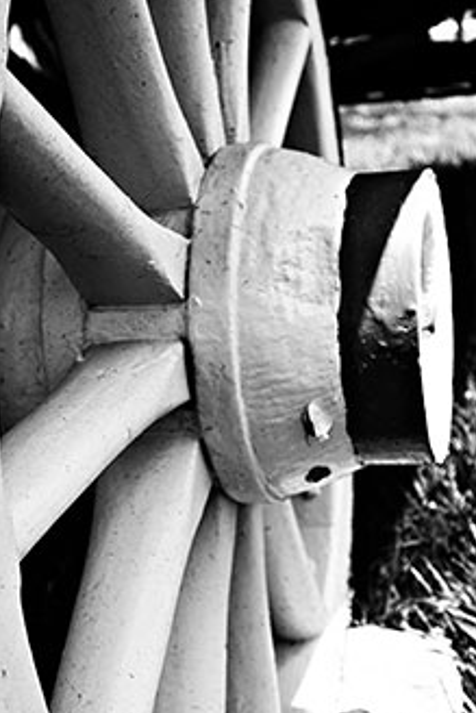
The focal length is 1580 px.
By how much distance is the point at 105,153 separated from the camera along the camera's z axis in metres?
1.29

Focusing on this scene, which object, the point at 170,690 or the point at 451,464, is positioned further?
the point at 451,464

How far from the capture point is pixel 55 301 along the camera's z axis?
127 centimetres

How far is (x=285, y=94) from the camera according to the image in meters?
1.66

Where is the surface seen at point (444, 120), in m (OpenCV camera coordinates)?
(1.16, -1.32, 8.80)

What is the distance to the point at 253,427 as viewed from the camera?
1293 mm

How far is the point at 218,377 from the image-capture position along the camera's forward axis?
1261 mm

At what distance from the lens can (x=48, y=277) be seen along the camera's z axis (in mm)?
1286

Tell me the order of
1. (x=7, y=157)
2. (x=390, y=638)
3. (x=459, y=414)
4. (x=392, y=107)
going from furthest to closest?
1. (x=392, y=107)
2. (x=459, y=414)
3. (x=390, y=638)
4. (x=7, y=157)

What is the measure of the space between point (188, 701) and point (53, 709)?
0.22 metres

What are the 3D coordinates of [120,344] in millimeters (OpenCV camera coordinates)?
(-92, -9, 1242)

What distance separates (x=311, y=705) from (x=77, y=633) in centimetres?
55

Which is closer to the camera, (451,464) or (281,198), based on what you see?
(281,198)

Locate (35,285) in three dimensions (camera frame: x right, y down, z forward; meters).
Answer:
(-0.16, -0.06, 1.28)

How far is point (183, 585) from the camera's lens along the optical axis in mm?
1376

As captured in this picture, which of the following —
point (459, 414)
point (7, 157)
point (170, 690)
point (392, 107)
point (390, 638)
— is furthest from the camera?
point (392, 107)

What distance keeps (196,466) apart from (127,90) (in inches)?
12.1

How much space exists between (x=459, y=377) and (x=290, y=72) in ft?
4.01

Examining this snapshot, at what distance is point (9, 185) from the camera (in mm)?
1106

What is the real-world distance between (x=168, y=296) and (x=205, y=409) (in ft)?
0.32

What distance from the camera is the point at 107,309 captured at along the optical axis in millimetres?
1253

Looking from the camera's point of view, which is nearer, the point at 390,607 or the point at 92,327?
the point at 92,327

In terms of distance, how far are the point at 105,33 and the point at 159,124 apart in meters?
0.09
